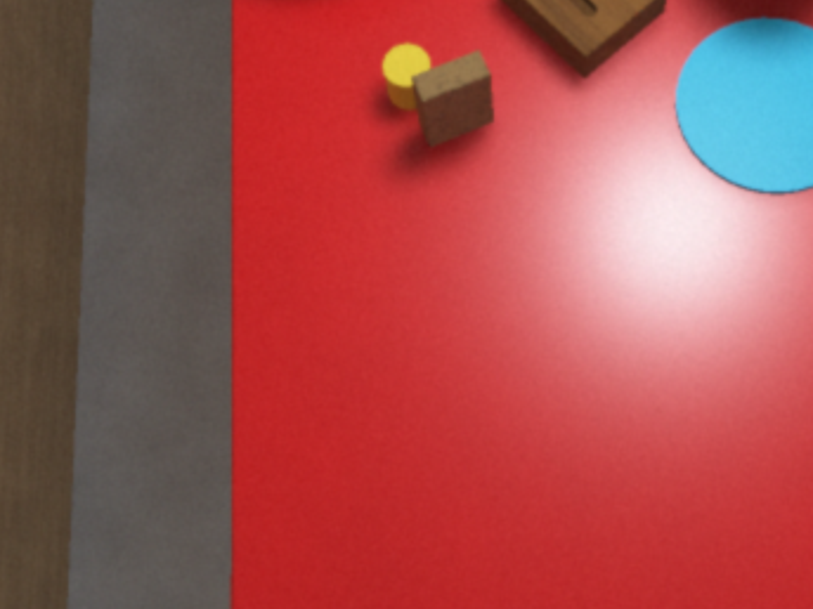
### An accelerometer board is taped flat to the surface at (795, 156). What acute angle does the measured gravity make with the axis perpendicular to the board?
0 degrees

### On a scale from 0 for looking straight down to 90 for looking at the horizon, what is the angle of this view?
18 degrees

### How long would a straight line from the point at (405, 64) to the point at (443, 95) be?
0.044 meters

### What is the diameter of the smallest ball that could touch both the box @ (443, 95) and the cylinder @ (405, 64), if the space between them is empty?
0.008 meters

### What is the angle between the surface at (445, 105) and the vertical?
1 degree

